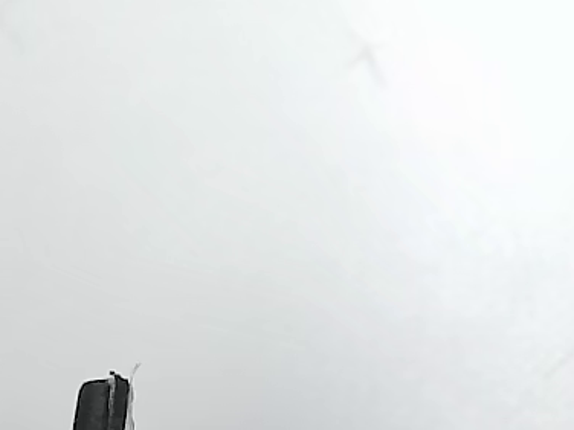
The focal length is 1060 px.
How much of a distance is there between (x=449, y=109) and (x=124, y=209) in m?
0.098

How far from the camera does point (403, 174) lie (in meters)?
0.296

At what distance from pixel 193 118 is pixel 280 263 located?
0.159 feet

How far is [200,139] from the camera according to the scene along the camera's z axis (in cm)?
29.5

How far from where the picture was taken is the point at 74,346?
0.895 ft

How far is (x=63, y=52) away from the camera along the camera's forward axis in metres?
0.300

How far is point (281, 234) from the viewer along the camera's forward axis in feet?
0.943

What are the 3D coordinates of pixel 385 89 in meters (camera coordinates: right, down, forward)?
(0.029, -0.037, 0.304)

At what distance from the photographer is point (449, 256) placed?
0.289 m

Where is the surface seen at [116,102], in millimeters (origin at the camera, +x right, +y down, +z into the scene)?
(-48, -32, 296)

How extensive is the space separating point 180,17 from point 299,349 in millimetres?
104

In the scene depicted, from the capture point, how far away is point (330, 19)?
1.017 ft

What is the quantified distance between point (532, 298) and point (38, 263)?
0.447ft

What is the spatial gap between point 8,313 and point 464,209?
0.129 meters

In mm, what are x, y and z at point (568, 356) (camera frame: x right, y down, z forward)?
(79, 39, 283)

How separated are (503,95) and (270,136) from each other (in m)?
0.071

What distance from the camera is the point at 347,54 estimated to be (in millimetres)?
307

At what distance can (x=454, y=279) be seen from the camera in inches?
11.30
